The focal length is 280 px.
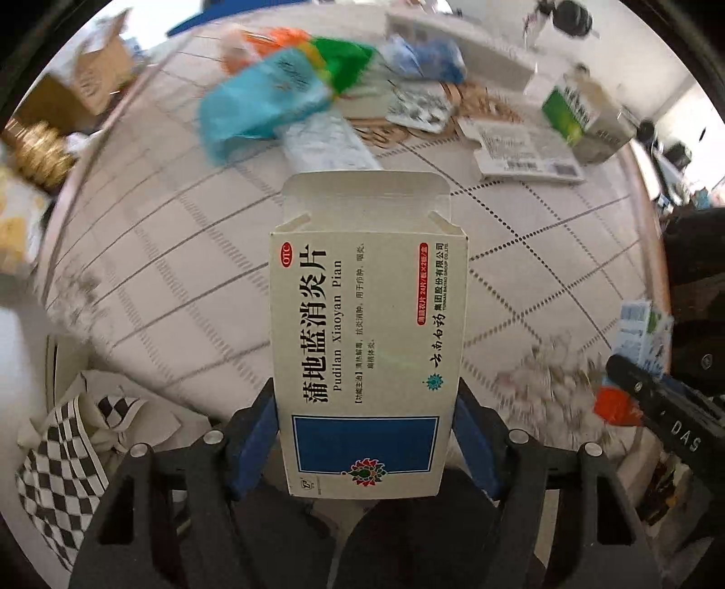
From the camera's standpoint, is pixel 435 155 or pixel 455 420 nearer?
pixel 455 420

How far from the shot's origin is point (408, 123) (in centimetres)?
38.6

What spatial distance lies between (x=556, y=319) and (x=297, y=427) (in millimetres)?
389

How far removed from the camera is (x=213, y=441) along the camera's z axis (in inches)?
2.70

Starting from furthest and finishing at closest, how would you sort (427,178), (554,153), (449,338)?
(554,153), (427,178), (449,338)

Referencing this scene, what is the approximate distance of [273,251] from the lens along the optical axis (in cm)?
9.6

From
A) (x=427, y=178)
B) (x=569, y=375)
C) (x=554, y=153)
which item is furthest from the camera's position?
(x=554, y=153)

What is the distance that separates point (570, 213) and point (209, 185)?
61.3 cm

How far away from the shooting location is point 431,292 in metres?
0.097

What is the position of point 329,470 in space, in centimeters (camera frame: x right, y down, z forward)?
(-1.4, 7.2, 10.5)

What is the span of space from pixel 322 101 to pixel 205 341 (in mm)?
393

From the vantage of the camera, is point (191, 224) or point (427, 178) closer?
point (427, 178)

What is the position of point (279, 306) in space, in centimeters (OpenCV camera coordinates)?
(-2.9, 0.1, 9.8)

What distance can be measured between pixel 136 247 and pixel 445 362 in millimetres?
501

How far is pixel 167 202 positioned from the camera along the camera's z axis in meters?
0.368

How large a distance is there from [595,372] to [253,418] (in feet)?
1.585

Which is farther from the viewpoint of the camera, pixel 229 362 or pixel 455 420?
pixel 229 362

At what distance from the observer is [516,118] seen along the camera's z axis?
40.1cm

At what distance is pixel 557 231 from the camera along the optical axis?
14.04 inches

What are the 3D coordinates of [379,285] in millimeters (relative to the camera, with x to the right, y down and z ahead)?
(7, -6, 96)

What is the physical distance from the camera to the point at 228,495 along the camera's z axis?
0.055 metres

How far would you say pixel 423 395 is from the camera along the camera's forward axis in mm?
101

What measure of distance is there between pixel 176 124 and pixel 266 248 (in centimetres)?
40.8
